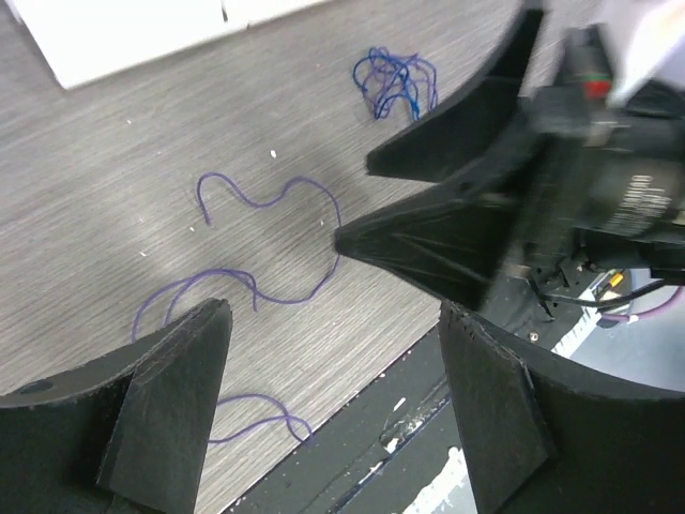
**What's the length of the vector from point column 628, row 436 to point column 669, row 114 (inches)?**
Best guess: 6.2in.

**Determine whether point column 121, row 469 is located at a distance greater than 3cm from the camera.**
yes

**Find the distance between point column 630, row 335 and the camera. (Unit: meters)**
Roughly 0.482m from the viewpoint.

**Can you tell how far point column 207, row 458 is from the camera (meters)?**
I'd estimate 0.280m.

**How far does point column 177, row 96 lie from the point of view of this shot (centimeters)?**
28.0cm, roughly.

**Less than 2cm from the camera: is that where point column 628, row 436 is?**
no

